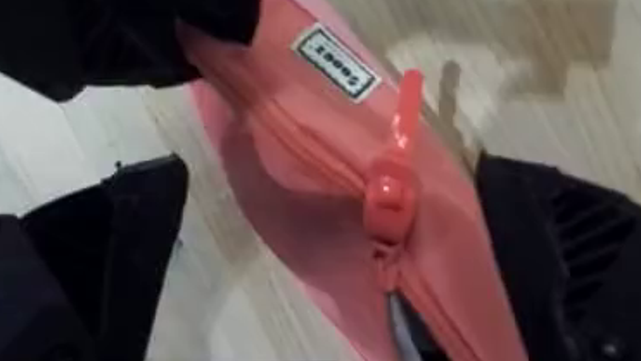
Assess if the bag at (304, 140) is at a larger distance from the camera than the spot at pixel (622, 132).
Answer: no
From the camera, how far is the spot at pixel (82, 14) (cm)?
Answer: 18.9 cm
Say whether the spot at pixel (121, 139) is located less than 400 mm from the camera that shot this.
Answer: yes
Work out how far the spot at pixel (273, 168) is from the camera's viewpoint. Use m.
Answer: 0.234 m
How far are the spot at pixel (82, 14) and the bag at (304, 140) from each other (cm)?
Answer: 8.2 cm
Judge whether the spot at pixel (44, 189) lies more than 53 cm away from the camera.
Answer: no
